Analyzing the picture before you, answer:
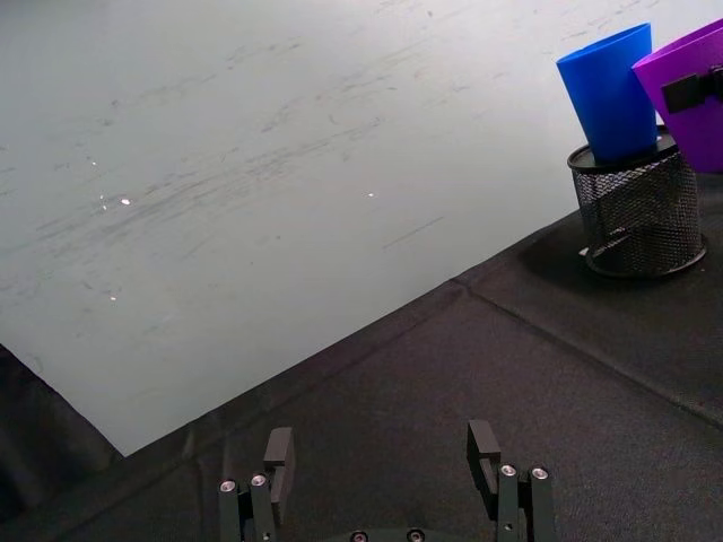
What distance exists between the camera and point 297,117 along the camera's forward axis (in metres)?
0.64

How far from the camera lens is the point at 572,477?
0.24 meters

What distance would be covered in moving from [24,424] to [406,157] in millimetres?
649

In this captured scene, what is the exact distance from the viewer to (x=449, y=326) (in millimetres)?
400

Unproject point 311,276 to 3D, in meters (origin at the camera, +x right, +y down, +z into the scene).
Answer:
(-0.083, 0.020, 0.716)

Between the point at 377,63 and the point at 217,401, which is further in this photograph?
the point at 217,401

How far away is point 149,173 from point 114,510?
416mm

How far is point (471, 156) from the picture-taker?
0.73 meters

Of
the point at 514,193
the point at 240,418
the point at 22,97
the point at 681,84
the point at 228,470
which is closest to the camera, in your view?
the point at 681,84

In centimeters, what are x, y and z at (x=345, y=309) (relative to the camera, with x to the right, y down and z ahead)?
(-3.0, 7.8, 75.4)

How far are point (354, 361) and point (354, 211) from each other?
34.2 centimetres

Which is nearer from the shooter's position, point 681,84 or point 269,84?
point 681,84

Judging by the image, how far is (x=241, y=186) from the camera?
642mm

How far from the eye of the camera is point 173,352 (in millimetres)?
686

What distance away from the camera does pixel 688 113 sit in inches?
10.80

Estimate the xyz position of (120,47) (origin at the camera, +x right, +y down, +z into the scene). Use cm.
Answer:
(-30.1, -26.8, 54.7)

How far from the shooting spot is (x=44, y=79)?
535mm

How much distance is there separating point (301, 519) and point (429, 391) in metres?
0.13

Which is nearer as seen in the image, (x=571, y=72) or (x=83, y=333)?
(x=571, y=72)

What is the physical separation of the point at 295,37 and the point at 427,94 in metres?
0.21

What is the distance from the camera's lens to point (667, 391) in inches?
10.31

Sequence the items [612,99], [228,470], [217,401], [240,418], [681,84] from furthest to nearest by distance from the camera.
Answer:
[217,401] → [240,418] → [228,470] → [612,99] → [681,84]

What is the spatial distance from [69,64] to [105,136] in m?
0.09
